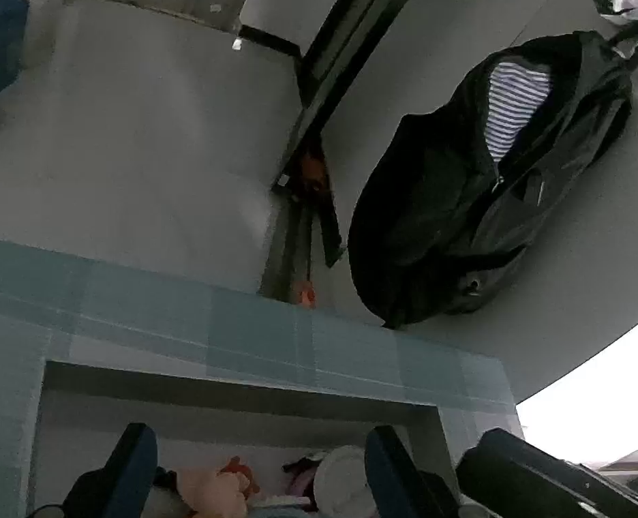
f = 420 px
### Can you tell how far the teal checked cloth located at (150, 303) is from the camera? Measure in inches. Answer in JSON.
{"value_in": 8.7}

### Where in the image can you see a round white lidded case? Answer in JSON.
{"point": [345, 480]}

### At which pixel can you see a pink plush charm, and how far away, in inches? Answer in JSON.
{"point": [222, 491], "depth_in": 5.6}

